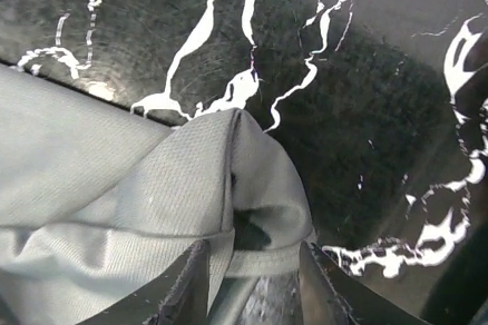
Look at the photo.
Right or left: which way to slide the gripper toward the grey cloth at pixel (47, 200)?
Answer: left
Robot self-check: advance 0.02 m in gripper direction; still short of the grey cloth at pixel (47, 200)?
Answer: yep
